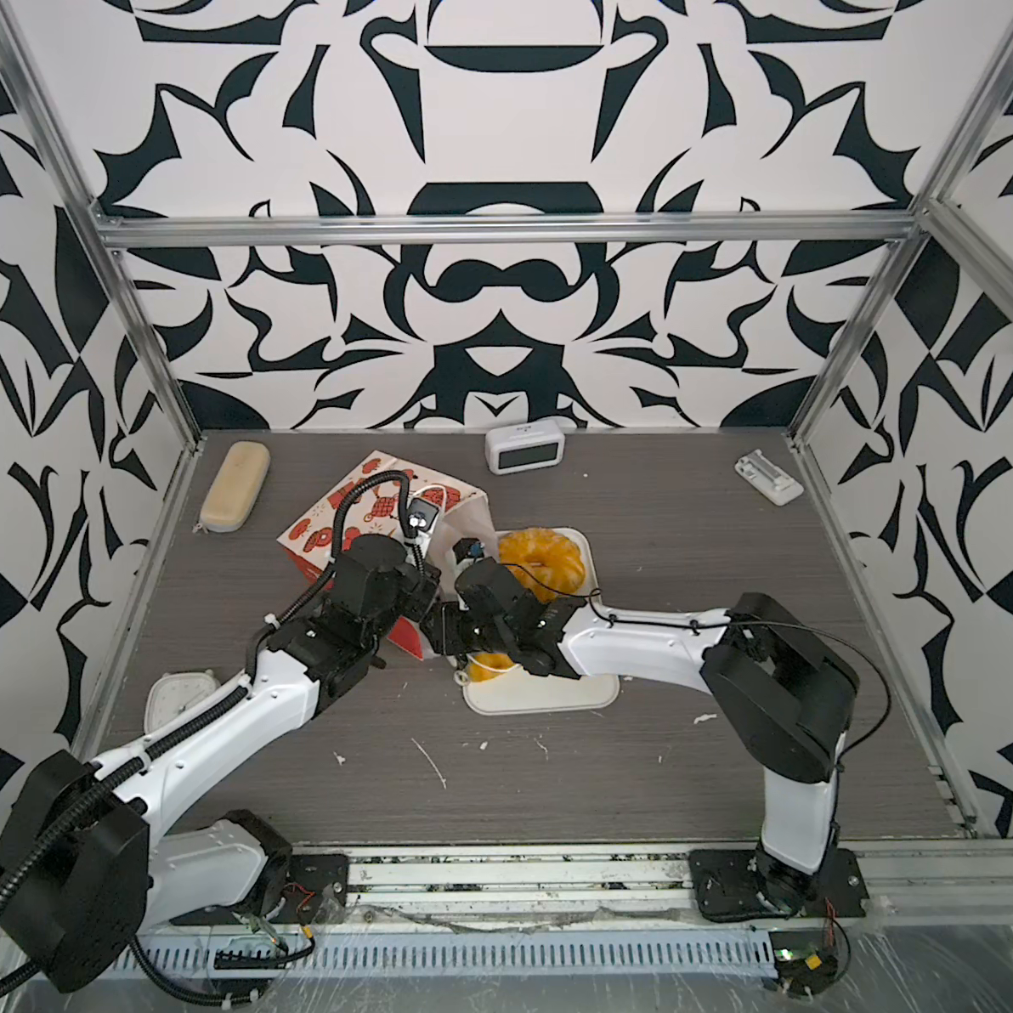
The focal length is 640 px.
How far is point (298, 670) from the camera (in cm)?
56.5
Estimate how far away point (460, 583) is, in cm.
72.7
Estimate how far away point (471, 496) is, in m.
0.849
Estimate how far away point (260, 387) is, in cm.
119.8
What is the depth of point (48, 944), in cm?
40.1
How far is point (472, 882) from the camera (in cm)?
76.5
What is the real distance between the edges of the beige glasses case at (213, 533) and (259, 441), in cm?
19.0
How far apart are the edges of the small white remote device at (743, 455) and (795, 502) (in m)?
0.119
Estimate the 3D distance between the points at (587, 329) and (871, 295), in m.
0.447
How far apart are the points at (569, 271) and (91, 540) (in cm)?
84.6
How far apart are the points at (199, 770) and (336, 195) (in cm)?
78.4
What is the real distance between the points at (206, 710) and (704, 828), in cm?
62.9
